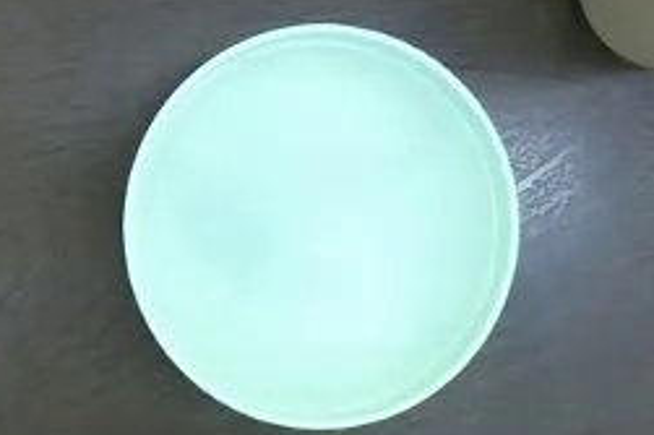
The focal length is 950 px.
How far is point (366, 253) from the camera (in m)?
0.291
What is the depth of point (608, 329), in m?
0.345
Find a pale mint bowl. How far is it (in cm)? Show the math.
Location: (319, 196)
Endpoints: (321, 24), (321, 428)
Size in the image = 428 − 24 = 404 px
Actual size ≈ 11.5 cm
Depth = focal length × actual size ÷ size in the image = 950 × 11.5 ÷ 404 = 27.0 cm
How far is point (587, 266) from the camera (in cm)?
34.1
